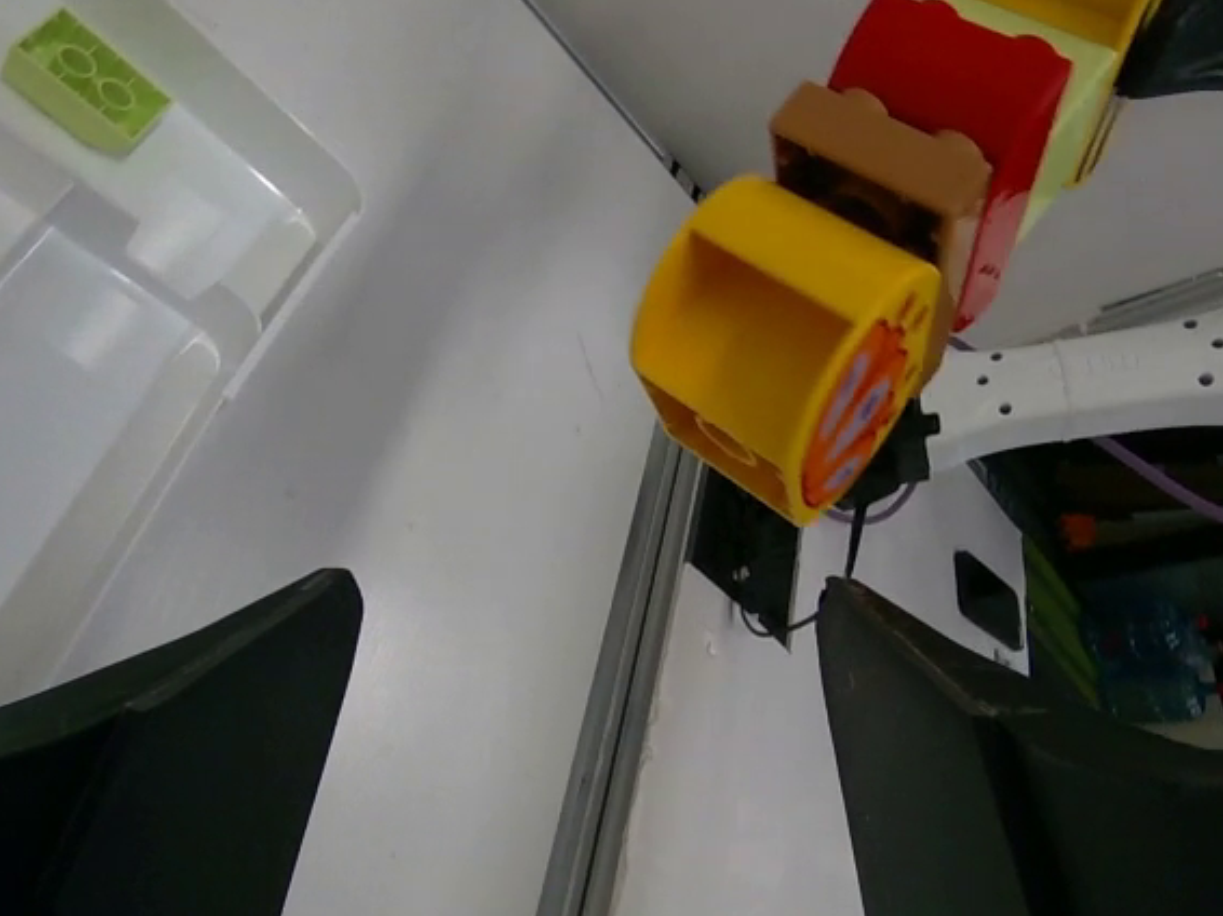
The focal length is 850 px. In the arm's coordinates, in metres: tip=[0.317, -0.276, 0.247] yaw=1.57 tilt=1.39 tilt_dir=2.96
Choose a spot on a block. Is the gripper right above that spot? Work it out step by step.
Block: pixel (781, 318)
Where the gripper would land: (138, 738)
Error right in the picture ≈ -0.010 m (measured in the arm's xy plane; from this camera angle, the point appears right of the landing spot)
Error up in the picture ≈ 0.027 m
Picture right, in the arm's axes = (cos(yaw), sin(yaw)) = (cos(1.57), sin(1.57)) = (0.001, 1.000)
Picture up, in the arm's axes = (-sin(yaw), cos(yaw)) = (-1.000, 0.001)
Move = error right × picture right + error up × picture up = -0.010 × (0.001, 1.000) + 0.027 × (-1.000, 0.001) = (-0.027, -0.010) m
Goal = tip + move = (0.317, -0.276) + (-0.027, -0.010) = (0.290, -0.286) m
Length of the move = √((-0.027)² + (-0.010)²) = 0.029 m
Lined up (within 0.02 m)? 0.029 ≥ 0.02, so no
